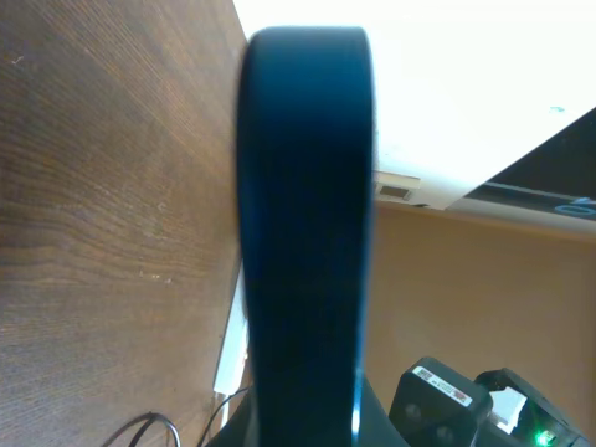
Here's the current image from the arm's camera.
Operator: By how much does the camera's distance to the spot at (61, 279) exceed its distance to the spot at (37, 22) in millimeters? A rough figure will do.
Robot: 41 mm
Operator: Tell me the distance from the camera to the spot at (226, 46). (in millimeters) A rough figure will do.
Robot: 362 mm
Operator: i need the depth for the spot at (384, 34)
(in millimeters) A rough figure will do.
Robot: 356 mm
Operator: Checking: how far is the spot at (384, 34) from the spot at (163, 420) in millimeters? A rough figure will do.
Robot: 402 mm
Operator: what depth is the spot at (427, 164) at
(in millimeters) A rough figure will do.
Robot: 655 mm
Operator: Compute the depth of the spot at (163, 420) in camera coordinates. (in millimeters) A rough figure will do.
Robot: 372 mm
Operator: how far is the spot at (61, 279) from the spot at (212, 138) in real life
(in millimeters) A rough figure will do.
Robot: 198 mm
